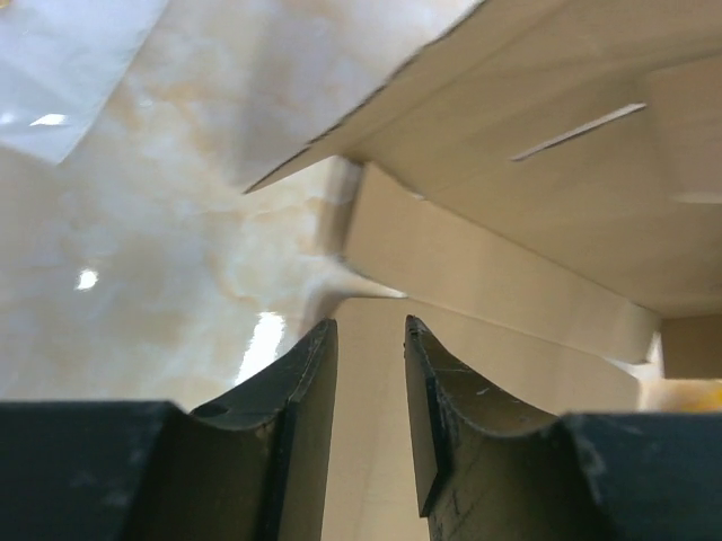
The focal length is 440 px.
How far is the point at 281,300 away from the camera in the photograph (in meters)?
0.210

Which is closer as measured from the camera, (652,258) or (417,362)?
(417,362)

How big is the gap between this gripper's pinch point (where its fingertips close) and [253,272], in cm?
7.7

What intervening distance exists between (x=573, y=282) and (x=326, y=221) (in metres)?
0.243

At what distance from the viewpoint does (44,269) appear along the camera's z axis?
15.5 cm

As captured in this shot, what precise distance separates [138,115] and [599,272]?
13.48 inches

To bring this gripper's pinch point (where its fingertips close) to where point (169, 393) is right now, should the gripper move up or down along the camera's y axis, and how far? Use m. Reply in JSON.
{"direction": "down", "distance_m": 0.031}

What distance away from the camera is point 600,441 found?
0.032 metres

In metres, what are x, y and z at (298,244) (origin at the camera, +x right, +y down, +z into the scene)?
(-0.033, -0.013, 0.215)

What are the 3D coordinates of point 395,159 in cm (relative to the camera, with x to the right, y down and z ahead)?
(1.5, -5.8, 22.7)

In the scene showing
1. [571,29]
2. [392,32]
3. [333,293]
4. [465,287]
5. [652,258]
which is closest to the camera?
[571,29]

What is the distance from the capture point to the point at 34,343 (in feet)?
0.503

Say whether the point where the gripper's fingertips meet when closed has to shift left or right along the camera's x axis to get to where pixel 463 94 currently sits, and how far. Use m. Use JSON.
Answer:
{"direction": "right", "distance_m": 0.037}

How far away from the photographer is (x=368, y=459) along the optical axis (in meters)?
0.242

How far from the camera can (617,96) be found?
164mm

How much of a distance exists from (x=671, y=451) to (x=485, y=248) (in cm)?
27.5

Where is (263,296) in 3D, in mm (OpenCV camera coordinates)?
(-48, 12, 205)

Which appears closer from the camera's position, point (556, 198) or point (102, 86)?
point (102, 86)

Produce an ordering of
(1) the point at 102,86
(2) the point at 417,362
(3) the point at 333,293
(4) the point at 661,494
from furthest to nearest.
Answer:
(3) the point at 333,293 → (1) the point at 102,86 → (2) the point at 417,362 → (4) the point at 661,494

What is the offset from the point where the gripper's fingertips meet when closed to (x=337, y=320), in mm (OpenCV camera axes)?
(-16, 7, 80)

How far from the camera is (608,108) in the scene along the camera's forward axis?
171 mm

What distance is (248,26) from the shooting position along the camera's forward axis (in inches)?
7.79

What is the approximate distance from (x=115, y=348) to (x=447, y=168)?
0.173m

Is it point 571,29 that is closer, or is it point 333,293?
point 571,29

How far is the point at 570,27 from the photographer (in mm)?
137

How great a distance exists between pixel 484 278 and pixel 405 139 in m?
0.128

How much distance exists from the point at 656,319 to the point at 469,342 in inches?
11.78
